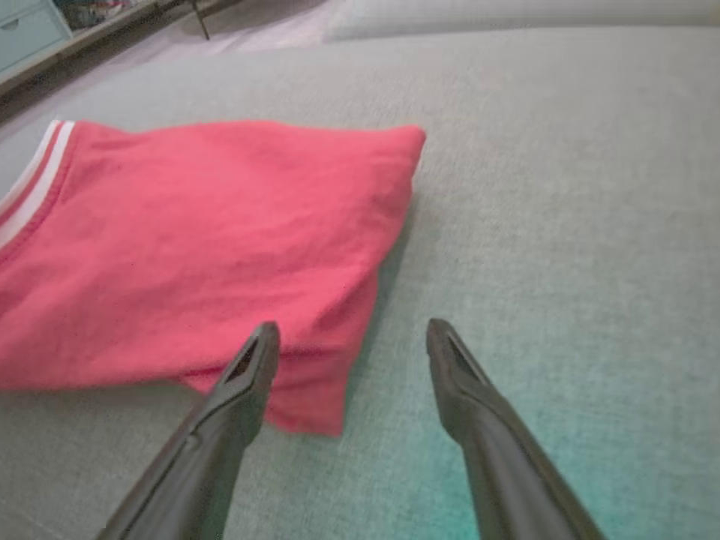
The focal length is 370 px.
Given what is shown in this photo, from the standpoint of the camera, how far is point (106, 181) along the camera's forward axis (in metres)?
0.182

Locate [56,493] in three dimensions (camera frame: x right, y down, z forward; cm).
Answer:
(-12.0, 8.8, 13.7)

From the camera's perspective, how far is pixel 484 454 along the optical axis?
72 millimetres

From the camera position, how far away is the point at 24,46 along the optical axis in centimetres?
159.1

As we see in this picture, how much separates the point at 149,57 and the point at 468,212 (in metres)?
2.183

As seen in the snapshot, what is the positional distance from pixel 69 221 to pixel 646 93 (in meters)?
0.313

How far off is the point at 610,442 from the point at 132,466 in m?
0.163

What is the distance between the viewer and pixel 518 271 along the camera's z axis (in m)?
0.147

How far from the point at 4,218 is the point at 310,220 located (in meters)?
0.166

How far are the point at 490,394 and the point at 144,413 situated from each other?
13.4cm

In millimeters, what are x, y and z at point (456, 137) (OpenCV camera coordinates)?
(53, -73, 206)

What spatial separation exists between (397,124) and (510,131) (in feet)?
0.210

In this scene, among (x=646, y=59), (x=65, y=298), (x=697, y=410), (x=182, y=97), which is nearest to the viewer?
(x=697, y=410)

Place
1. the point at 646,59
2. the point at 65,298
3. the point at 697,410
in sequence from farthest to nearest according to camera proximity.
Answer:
the point at 646,59, the point at 65,298, the point at 697,410

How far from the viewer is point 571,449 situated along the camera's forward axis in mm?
110

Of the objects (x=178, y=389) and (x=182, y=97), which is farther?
(x=182, y=97)

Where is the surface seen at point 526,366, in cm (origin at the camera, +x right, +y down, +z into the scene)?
(5.6, 3.2, 12.6)

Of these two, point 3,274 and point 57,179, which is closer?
point 3,274

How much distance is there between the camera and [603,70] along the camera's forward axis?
0.767ft

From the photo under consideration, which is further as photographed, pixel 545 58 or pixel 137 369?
pixel 545 58

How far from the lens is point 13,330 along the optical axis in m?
0.132

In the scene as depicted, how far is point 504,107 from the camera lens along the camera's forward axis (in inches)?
8.61

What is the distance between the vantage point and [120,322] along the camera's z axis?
12.8 centimetres
